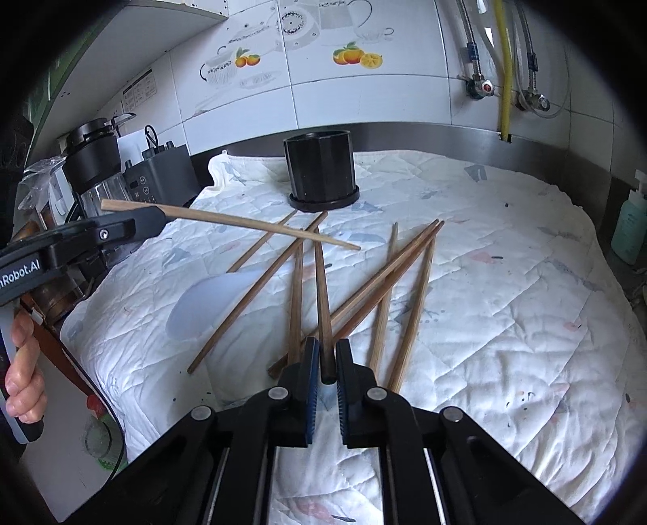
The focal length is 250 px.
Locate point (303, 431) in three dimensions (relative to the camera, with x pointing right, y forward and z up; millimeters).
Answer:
(-7, 65, -46)

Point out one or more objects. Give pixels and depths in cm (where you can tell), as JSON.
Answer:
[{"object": "white spoon", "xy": [210, 303], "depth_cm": 21.3}, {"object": "dark chopstick", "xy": [322, 291], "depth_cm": 18.5}, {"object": "pale chopstick", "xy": [251, 223]}]

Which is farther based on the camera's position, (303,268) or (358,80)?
(358,80)

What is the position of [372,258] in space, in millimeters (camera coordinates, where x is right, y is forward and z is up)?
(46, 240, 20)

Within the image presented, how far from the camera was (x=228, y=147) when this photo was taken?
0.498 metres

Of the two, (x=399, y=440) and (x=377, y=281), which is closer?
(x=399, y=440)

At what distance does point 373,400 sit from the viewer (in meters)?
0.072

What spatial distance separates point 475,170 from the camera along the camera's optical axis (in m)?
0.376

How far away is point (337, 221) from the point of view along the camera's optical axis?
317 millimetres

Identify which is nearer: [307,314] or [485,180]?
[307,314]

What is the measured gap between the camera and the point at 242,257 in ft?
0.887

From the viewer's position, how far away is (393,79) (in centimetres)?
35.8

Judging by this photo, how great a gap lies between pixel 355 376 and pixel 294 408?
0.027 m

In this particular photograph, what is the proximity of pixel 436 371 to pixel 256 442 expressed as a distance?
121 mm

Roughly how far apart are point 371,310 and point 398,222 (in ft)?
0.510

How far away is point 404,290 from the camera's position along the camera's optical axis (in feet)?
0.645

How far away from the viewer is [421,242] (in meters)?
0.235

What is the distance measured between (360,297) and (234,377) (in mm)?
112
